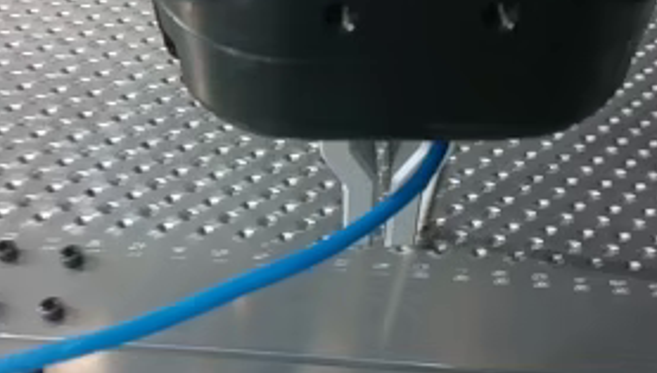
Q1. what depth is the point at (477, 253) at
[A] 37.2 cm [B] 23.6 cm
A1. A

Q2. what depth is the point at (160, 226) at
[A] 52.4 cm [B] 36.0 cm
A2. B

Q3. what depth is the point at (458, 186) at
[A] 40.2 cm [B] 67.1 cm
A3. A

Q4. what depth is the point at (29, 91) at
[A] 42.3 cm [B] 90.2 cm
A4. A

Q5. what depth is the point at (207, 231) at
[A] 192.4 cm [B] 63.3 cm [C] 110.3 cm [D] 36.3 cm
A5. D

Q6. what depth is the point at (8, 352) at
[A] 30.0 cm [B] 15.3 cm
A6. A

